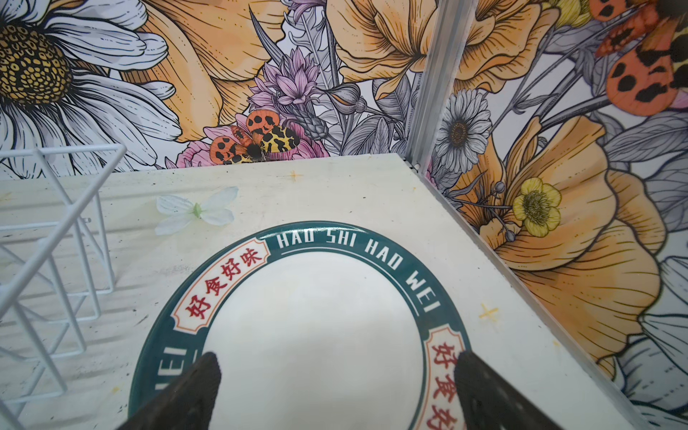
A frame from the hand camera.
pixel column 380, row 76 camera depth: 40 centimeters
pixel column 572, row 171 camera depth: 25 centimeters
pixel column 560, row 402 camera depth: 18 centimeters
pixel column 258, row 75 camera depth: 36 centimeters
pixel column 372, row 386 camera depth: 15 centimeters
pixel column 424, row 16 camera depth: 36 centimeters
